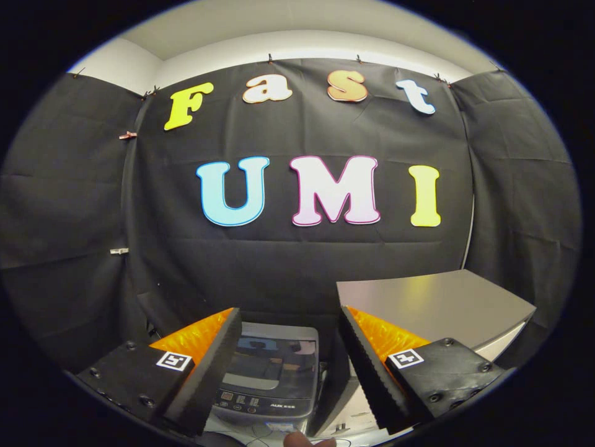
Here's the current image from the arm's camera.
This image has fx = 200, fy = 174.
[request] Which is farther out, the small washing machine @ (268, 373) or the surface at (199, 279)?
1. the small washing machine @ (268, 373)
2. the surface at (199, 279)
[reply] 2. the surface at (199, 279)
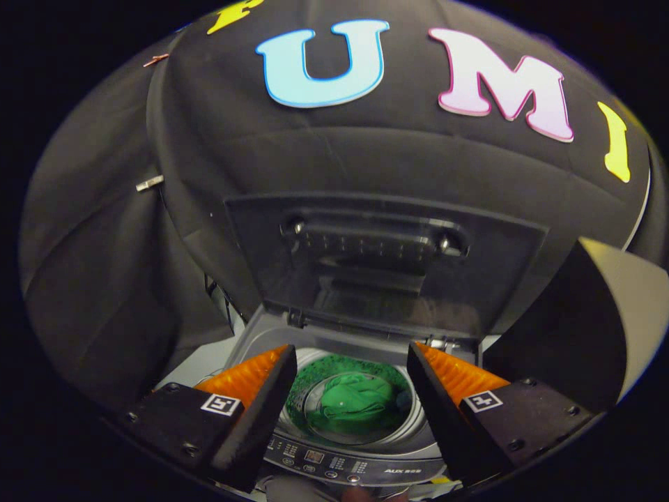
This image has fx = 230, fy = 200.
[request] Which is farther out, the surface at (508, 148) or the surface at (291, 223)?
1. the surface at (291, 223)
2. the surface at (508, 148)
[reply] 2. the surface at (508, 148)
